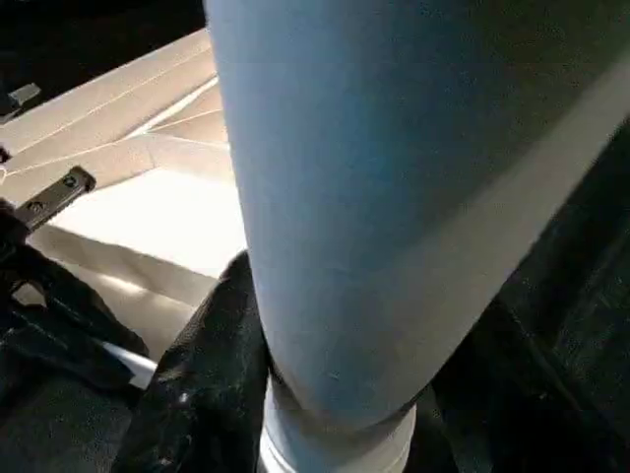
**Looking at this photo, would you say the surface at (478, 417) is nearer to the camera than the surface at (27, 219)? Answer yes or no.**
yes

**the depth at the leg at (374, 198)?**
4.4 centimeters

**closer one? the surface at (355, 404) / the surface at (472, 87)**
the surface at (472, 87)

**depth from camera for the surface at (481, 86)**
3.5 centimeters

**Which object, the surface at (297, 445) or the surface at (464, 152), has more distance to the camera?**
the surface at (297, 445)

